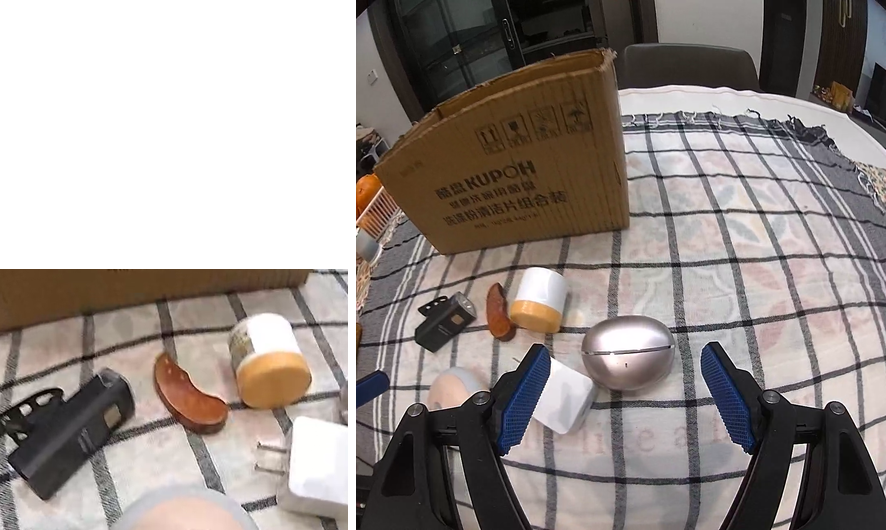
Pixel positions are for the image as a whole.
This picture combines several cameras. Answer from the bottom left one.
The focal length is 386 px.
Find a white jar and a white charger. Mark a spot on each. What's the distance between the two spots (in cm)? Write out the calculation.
White jar: at (267, 360), depth ≈ 18.8 cm
White charger: at (333, 467), depth ≈ 17.9 cm
Gap in the image plane ≈ 6.2 cm
Depth gap = 18.8 - 17.9 = 0.9 cm
Distance = √(gap in the image plane² + depth gap²) = √(6.2² + 0.9²) = 6.3 cm
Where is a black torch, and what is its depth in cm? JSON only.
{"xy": [70, 438], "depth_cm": 17.4}
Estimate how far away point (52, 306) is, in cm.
22.2
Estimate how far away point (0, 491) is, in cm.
18.3
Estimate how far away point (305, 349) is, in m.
0.242
